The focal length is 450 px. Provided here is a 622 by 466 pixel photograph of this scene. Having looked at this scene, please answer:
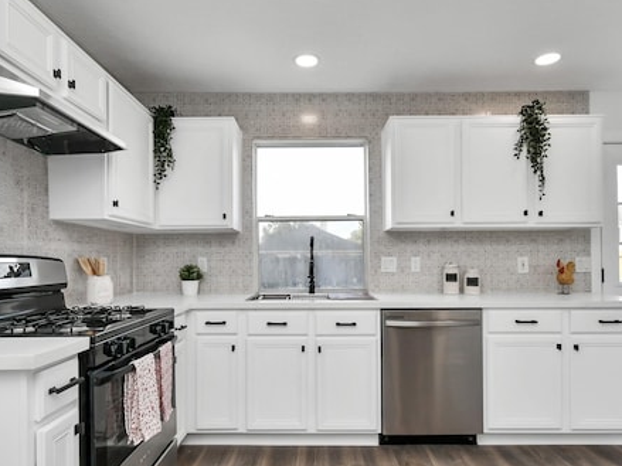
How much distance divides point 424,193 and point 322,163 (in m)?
0.88

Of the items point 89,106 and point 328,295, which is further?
point 328,295

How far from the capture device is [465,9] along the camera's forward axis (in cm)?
240

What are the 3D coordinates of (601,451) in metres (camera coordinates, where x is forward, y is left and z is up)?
(2.66, -1.79, -1.35)

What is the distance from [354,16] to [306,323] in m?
1.77

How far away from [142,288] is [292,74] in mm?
1965

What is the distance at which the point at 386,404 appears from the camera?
272 cm

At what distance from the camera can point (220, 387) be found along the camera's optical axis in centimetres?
275

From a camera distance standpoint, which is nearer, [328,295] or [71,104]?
[71,104]

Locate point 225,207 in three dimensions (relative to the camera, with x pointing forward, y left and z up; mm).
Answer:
(3135, 595, 173)

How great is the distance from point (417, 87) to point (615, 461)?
2759mm

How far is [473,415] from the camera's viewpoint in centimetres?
270

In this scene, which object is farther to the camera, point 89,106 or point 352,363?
point 352,363

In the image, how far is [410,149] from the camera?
3.15 m

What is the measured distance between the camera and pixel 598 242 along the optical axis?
3446 millimetres

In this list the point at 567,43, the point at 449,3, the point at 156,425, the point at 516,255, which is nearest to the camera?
the point at 156,425

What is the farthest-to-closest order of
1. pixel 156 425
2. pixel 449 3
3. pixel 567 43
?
pixel 567 43
pixel 449 3
pixel 156 425

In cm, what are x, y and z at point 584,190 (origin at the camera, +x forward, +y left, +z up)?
(312, -191, 29)

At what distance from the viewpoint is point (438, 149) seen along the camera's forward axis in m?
3.14

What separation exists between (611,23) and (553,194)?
1072 millimetres

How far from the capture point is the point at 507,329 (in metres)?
2.74

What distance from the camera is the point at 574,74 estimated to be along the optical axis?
3215mm

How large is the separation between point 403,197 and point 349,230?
1.90 feet
